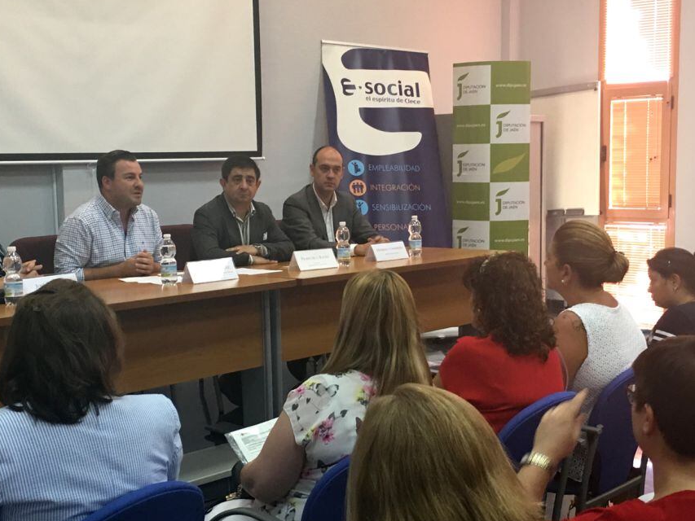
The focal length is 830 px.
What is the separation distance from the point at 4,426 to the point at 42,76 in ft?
11.7

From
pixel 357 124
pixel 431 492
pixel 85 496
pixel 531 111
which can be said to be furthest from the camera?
pixel 531 111

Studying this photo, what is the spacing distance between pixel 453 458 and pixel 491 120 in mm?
5508

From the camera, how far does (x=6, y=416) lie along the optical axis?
138 centimetres

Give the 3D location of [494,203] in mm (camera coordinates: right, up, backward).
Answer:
(1107, 425, -6282)

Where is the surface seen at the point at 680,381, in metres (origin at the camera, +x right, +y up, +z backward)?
(0.52, -0.19, -1.32)

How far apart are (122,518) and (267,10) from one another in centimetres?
486

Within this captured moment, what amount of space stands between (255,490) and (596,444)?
1.00 meters

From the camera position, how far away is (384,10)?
21.4 feet

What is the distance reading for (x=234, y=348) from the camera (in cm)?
330

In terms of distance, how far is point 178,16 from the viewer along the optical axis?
16.7 ft

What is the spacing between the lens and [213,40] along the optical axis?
5283 mm

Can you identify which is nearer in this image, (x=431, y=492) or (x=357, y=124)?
(x=431, y=492)

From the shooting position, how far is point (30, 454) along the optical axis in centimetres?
137

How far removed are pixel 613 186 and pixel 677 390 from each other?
5.92m

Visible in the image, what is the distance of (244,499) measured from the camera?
1928 millimetres

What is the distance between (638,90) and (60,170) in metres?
4.56

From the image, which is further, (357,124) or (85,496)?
(357,124)

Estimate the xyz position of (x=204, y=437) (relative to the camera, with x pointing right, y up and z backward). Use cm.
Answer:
(-64, -79, -366)

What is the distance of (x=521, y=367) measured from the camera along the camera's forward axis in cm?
215

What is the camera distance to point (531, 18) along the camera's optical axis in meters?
7.49

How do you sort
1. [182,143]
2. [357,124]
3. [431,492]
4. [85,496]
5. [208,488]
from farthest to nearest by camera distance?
[357,124] → [182,143] → [208,488] → [85,496] → [431,492]

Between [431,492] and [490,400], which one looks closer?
[431,492]
